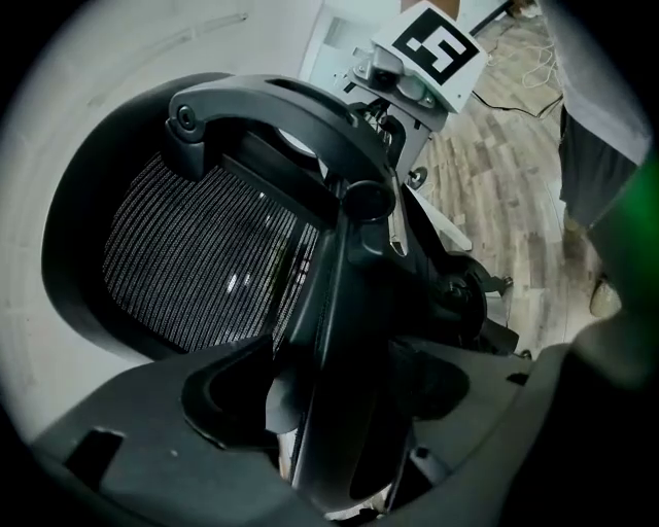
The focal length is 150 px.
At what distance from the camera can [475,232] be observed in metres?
1.078

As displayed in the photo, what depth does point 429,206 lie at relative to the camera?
0.880 meters

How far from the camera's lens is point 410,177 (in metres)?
2.082

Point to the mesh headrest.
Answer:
(196, 267)

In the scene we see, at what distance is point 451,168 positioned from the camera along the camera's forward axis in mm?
1416

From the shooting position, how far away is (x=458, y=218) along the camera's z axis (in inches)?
49.68
